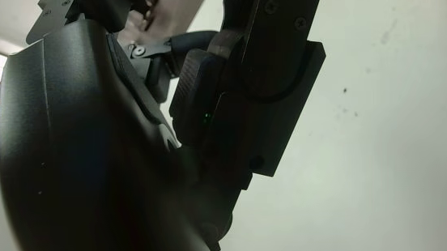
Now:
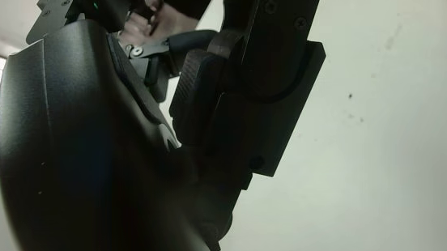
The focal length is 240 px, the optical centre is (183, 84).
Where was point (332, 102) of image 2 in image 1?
[327, 97]
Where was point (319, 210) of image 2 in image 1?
[313, 205]
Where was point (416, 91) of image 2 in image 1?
[411, 86]
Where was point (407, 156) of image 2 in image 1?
[402, 151]
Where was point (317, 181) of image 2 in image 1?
[312, 176]
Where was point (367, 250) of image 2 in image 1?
[360, 244]
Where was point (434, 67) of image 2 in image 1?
[429, 62]
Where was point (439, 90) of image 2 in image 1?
[434, 85]
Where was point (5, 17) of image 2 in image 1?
out of view
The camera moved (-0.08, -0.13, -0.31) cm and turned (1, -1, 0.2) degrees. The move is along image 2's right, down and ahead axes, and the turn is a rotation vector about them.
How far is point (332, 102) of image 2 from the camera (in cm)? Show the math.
Same point in image 1: (327, 97)
Lens distortion: small
With the camera's turn undone = (327, 97) rotated by (-1, 1, -0.2) degrees = (333, 101)
Parallax in x = 333 - 332 = 1 px, too small to triangulate
Depth by eye ≈ 22.9 cm
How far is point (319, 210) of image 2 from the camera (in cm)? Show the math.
Same point in image 1: (313, 205)
Lens distortion: small
With the camera's turn undone = (313, 205) rotated by (-1, 1, -0.2) degrees = (320, 211)
Parallax in x = 320 - 319 = 1 px, too small to triangulate
Depth by eye ≈ 20.4 cm
